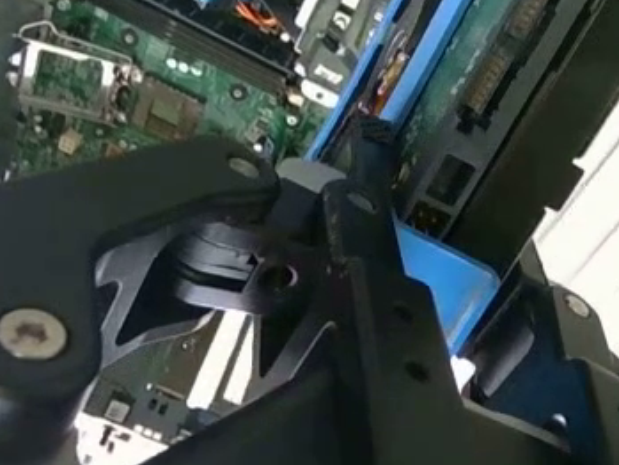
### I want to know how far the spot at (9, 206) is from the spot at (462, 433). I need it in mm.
56 mm

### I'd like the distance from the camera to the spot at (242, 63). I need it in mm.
441 mm

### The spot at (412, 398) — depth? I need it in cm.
8 cm

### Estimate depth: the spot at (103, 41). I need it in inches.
18 in

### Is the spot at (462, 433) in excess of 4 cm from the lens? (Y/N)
Y

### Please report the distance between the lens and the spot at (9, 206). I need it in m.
0.08 m

